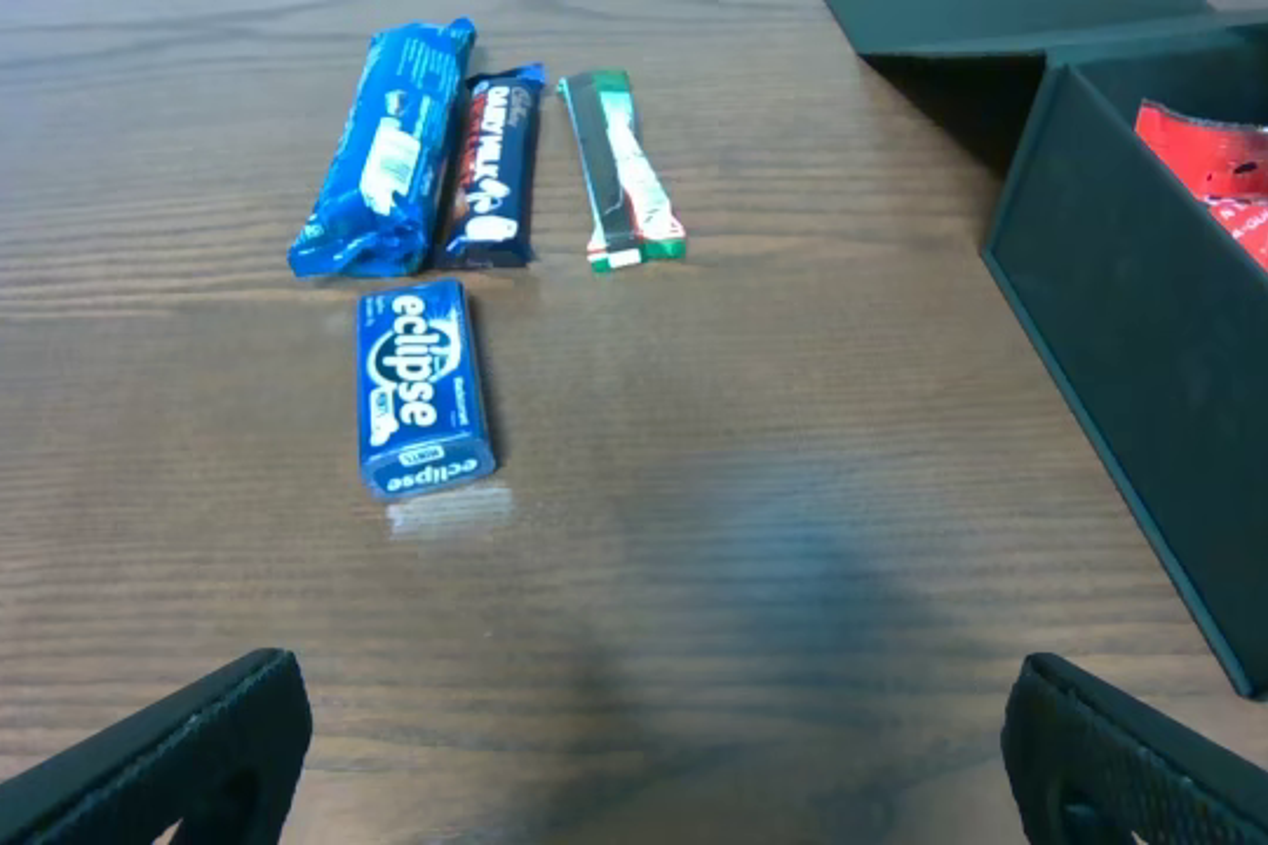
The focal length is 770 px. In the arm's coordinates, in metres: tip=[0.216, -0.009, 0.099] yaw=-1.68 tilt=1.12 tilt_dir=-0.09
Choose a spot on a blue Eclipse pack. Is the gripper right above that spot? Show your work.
Blue Eclipse pack: at (426, 444)
Going straight down, the gripper lands: below the picture
Offset right in the picture ≈ -0.072 m
Offset up in the picture ≈ 0.107 m
Picture right, in the arm's axes = (cos(yaw), sin(yaw)) = (cos(-1.68), sin(-1.68)) = (-0.109, -0.994)
Picture up, in the arm's axes = (-sin(yaw), cos(yaw)) = (0.994, -0.109)
Move = offset right × picture right + offset up × picture up = -0.072 × (-0.109, -0.994) + 0.107 × (0.994, -0.109) = (0.114, 0.060) m
New position = tip + move = (0.216, -0.009) + (0.114, 0.060) = (0.330, 0.051) m
Length of the move = √(0.114² + 0.060²) = 0.129 m
Lined up (within 0.02 m)? 0.129 ≥ 0.02, so no
